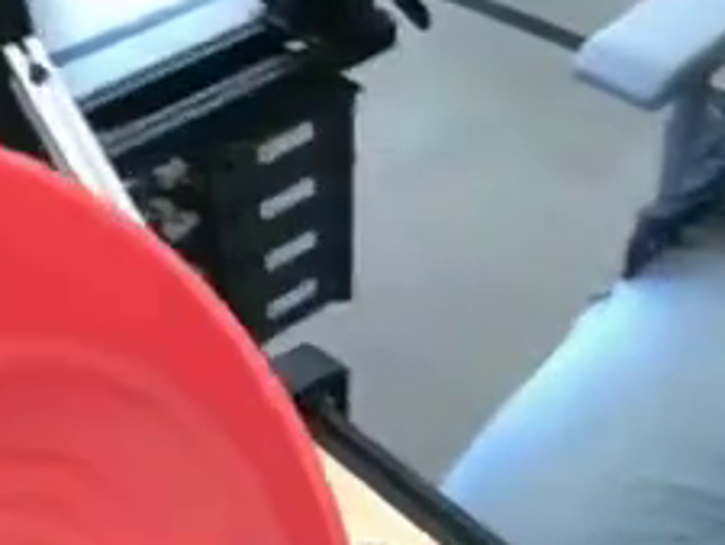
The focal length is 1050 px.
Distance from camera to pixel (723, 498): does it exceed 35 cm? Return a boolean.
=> True
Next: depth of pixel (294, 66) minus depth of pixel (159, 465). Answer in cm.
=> 53.0 cm.
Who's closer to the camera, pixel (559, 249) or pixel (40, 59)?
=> Pixel (40, 59).
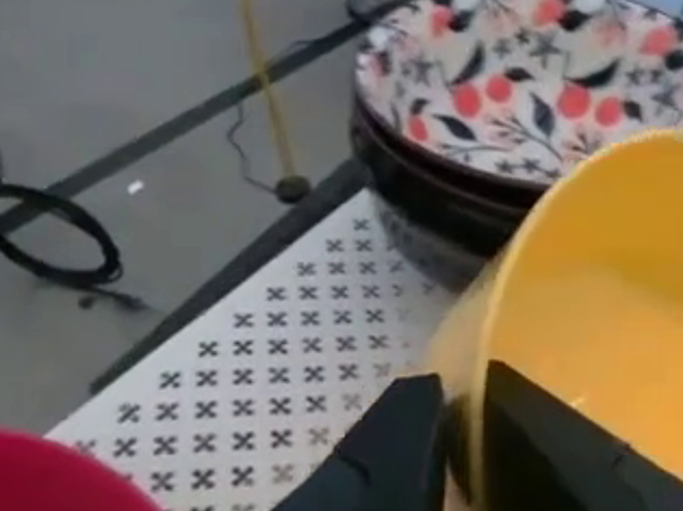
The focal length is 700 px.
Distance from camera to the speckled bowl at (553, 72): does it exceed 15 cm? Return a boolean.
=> True
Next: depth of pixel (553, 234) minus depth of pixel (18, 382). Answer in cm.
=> -116.6 cm.
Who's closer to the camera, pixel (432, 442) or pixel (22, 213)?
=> Pixel (432, 442).
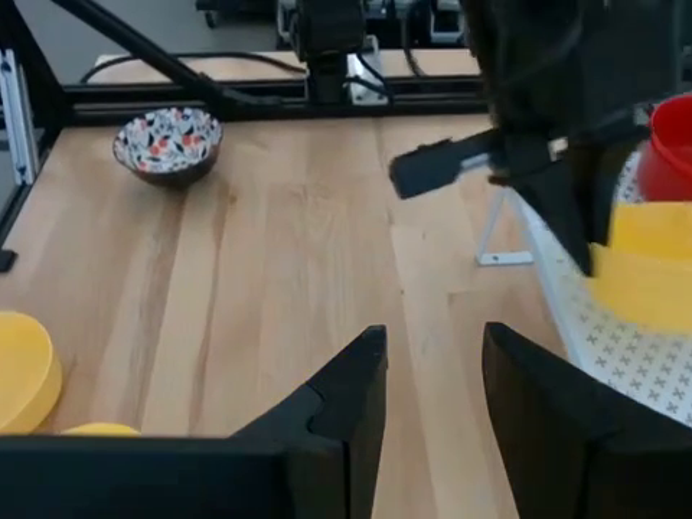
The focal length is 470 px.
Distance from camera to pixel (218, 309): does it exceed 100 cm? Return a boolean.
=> False
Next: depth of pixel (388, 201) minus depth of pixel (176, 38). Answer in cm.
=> -191.9 cm.
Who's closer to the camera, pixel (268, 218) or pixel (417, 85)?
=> Pixel (268, 218).
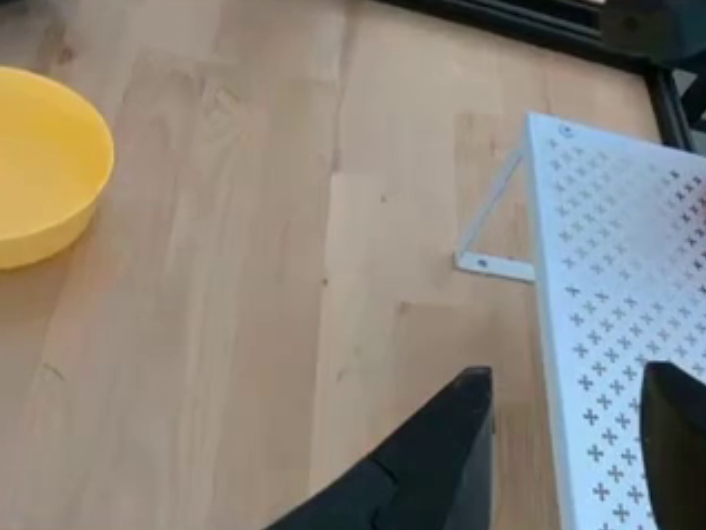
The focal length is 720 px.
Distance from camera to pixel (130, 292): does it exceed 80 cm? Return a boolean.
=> False
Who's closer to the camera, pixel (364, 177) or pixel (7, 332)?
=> Pixel (7, 332).
